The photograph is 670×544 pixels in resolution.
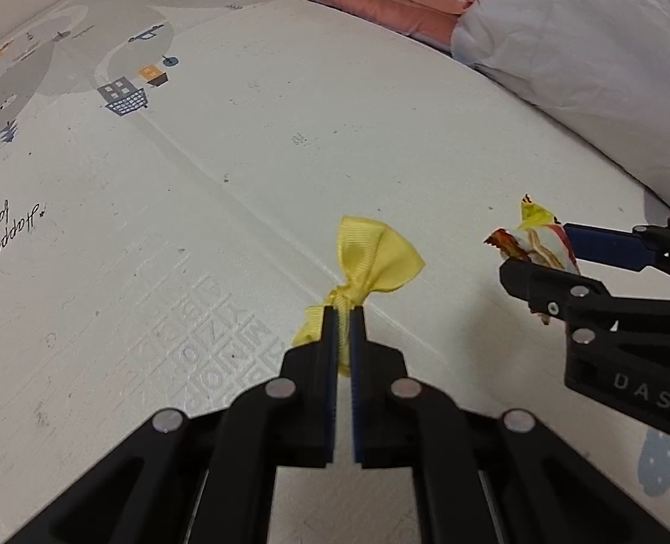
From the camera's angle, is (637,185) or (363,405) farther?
(637,185)

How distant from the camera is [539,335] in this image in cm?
26.5

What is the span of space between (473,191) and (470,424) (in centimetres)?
29.7

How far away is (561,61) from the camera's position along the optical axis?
31.7 centimetres

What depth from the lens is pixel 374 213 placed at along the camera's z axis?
1.030 ft

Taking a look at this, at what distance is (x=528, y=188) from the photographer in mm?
338

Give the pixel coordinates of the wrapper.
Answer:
(536, 237)

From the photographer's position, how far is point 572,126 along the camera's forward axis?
37.6 cm

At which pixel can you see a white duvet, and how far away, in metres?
(613, 22), 0.242 metres

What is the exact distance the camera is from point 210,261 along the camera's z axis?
284 mm

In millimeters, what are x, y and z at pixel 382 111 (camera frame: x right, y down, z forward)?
(54, -182, 380)

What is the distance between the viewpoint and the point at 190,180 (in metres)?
0.320

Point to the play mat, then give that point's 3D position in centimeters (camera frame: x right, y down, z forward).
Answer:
(105, 229), at (-21.7, -3.4, 29.1)

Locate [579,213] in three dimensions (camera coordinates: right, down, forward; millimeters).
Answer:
(267, -56, 327)

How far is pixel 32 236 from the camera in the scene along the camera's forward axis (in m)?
0.281

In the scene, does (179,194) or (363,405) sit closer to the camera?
(363,405)

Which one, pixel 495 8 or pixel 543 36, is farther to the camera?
pixel 495 8

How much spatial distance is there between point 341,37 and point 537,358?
0.493 meters

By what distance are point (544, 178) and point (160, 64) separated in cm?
52.7

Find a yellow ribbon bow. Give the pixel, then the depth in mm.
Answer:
(376, 261), 133 mm

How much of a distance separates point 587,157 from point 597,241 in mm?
327
